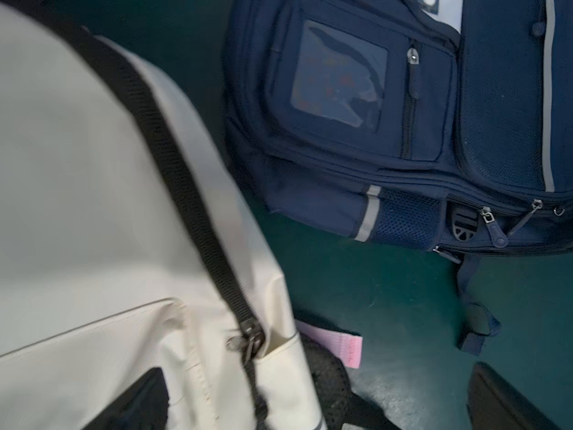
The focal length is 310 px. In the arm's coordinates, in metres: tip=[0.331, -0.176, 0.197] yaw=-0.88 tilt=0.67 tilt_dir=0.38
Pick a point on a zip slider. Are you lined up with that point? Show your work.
Zip slider: at (246, 337)
Going straight down, the gripper lands at: (283, 300)
Gap right in the image ≈ -0.020 m
Gap up in the image ≈ -0.018 m
Image right, in the arm's axes = (cos(yaw), sin(yaw)) = (cos(-0.88), sin(-0.88)) = (0.637, -0.771)
Image up, in the arm's axes = (-sin(yaw), cos(yaw)) = (0.771, 0.637)
Move = gap right × image right + gap up × image up = -0.020 × (0.637, -0.771) + (-0.018) × (0.771, 0.637) = (-0.027, 0.004) m
Target = tip + move = (0.331, -0.176) + (-0.027, 0.004) = (0.304, -0.172) m
Distance to move = √((-0.027)² + 0.004²) = 0.027 m
Lined up (within 0.02 m)? 0.027 ≥ 0.02, so no
